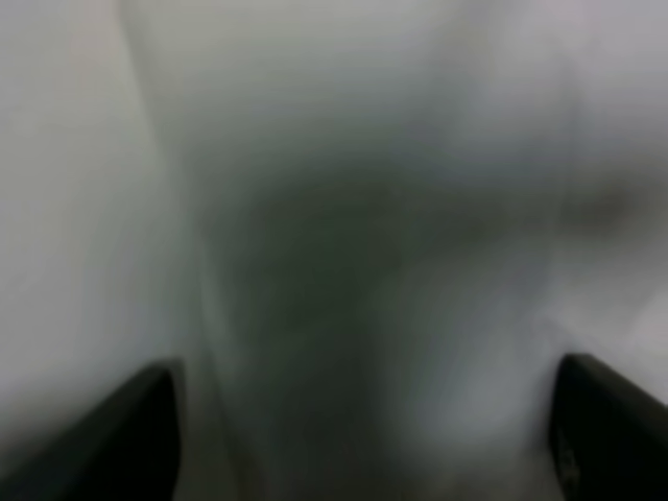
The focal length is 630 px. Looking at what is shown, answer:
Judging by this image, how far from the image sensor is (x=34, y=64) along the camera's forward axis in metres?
0.082

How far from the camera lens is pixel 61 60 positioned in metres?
0.083

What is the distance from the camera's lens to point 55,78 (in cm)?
8.3

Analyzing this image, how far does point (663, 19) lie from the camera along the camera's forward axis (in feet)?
0.416

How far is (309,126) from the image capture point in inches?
4.02

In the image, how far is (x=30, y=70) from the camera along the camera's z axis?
0.082m

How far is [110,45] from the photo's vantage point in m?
0.087
